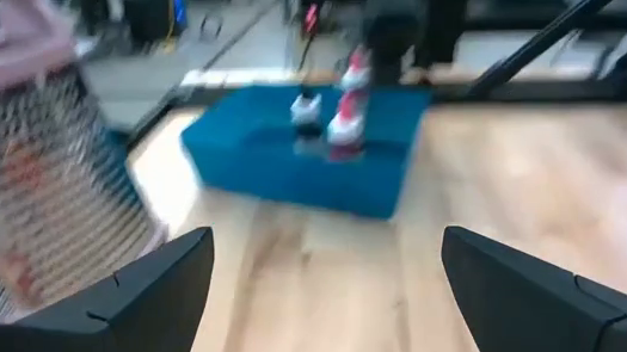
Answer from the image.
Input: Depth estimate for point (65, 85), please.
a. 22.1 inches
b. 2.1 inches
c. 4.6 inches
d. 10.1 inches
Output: d.
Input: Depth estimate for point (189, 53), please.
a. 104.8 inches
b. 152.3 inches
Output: b.
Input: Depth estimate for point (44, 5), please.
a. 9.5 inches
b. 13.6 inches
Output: a.
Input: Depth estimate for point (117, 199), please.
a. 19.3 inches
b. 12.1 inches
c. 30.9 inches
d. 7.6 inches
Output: b.
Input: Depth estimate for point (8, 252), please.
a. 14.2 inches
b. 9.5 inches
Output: b.
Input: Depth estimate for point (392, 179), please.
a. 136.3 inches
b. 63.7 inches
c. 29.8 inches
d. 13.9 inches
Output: d.
